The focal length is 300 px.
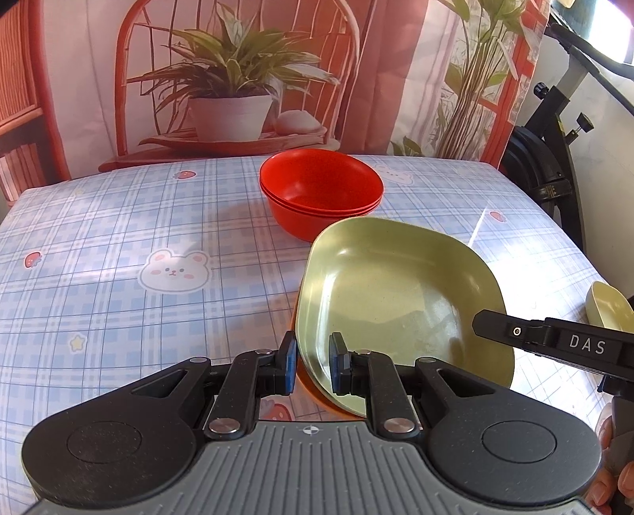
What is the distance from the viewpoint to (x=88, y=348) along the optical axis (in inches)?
7.04

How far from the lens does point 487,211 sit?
15.43 inches

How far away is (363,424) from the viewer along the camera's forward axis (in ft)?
0.199

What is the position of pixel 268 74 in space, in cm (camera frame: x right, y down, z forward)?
(-7.1, -31.8, 41.0)

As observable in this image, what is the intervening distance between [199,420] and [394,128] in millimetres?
636

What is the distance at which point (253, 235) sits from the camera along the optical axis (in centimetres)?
28.7

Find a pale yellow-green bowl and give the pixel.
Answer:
(608, 313)

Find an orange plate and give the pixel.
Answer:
[307,386]

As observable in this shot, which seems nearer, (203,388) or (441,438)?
(441,438)

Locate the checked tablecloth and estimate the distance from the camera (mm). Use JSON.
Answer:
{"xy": [119, 238], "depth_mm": 263}

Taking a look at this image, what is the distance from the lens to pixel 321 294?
19.3 centimetres

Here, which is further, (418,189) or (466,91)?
(466,91)

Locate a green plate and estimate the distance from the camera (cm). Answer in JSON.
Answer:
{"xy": [396, 285], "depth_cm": 21.1}

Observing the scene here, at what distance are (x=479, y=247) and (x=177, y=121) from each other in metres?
0.501

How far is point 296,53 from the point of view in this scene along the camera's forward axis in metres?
0.394

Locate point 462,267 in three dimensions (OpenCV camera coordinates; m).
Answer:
(0.118, 0.000, 0.211)

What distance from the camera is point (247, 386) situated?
0.077 metres

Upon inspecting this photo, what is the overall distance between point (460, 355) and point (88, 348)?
0.283 m

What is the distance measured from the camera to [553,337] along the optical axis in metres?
0.112

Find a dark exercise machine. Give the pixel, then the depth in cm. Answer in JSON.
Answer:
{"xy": [555, 159], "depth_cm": 58.4}

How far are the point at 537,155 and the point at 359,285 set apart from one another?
83.5cm

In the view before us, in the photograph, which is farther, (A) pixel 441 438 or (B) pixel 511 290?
(B) pixel 511 290
